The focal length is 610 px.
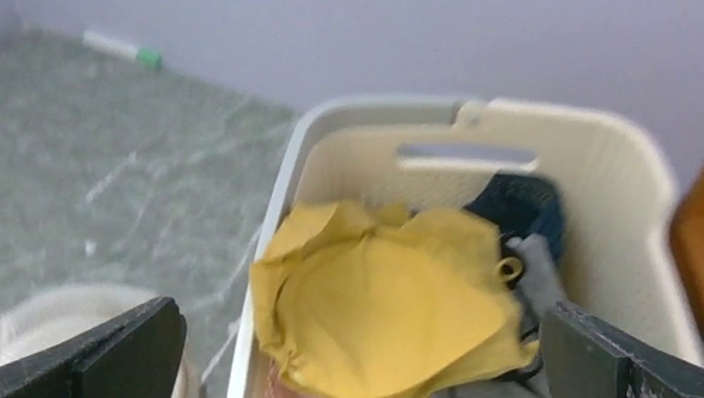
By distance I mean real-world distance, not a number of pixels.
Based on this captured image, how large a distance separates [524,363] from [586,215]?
191 mm

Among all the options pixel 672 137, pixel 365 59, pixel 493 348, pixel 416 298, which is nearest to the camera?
pixel 493 348

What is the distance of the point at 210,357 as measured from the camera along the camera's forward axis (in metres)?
0.535

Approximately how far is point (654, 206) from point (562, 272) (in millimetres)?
129

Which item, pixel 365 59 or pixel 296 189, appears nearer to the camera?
pixel 296 189

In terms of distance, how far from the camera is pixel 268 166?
2.271 feet

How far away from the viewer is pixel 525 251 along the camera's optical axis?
0.415 meters

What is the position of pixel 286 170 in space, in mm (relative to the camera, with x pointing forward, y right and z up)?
(414, -43, 18)

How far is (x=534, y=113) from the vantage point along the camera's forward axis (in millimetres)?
456

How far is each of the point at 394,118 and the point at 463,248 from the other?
4.90 inches

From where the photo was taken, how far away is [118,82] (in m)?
0.793

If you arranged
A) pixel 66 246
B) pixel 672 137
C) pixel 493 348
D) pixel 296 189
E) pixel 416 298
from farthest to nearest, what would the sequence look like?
pixel 66 246
pixel 672 137
pixel 296 189
pixel 416 298
pixel 493 348

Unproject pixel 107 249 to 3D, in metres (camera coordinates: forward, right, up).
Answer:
(0.616, -0.242, -0.051)

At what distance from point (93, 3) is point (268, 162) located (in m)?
0.332

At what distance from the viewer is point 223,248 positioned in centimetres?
61.7

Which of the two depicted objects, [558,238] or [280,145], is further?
[280,145]

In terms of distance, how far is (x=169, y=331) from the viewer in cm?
14.0

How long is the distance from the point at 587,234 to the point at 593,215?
1.7 centimetres

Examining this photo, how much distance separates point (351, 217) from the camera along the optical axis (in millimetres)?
405

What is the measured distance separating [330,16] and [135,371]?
57.4cm

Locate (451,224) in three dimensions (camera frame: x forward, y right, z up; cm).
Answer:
(40.9, 6.7, -1.7)

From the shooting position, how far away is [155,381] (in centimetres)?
13.1

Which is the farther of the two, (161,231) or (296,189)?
(161,231)
